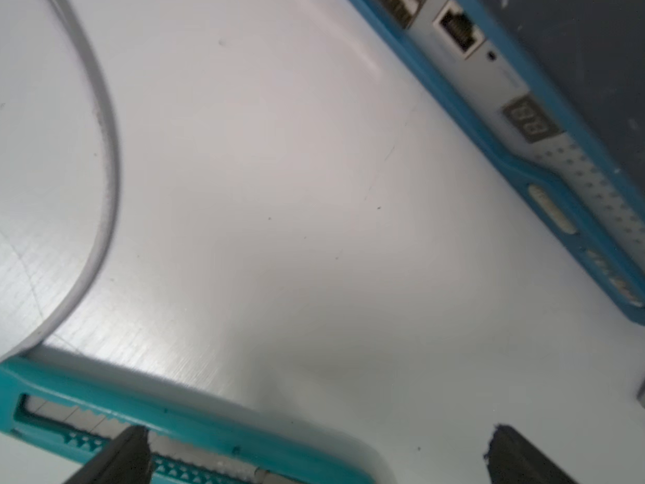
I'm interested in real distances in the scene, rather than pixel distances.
(1) Could you work out the distance between the spot at pixel (282, 350) and the spot at pixel (263, 321)? Answer in a sentence.
Solution: distance from the spot at pixel (282, 350) to the spot at pixel (263, 321) is roughly 1.3 cm
(2) Which one is closer to the lens, the spot at pixel (613, 344) or the spot at pixel (209, 196), in this image? Answer in a sentence.
Solution: Looking at the spot at pixel (613, 344) and the spot at pixel (209, 196), what sits nearer the lens is the spot at pixel (209, 196).
(3) Less than 10 cm from the camera: is that where the spot at pixel (346, 289) is? (yes/no)
Solution: No.
(4) Guess how far the spot at pixel (263, 321) is from the lens. Answer in a sentence.
Solution: Seen from the camera, the spot at pixel (263, 321) lies at a depth of 13.6 cm.
(5) Give me the range from the camera to the spot at pixel (282, 137). Tell me briefly.
Solution: The depth of the spot at pixel (282, 137) is 13.5 cm.
(6) Estimate depth: the spot at pixel (282, 350). Answer in a sentence.
Solution: In this image, the depth of the spot at pixel (282, 350) is roughly 13.7 cm.
(7) How far off is the spot at pixel (131, 36) from whoever took this picture? Answer in a sentence.
Solution: Seen from the camera, the spot at pixel (131, 36) lies at a depth of 12.8 cm.
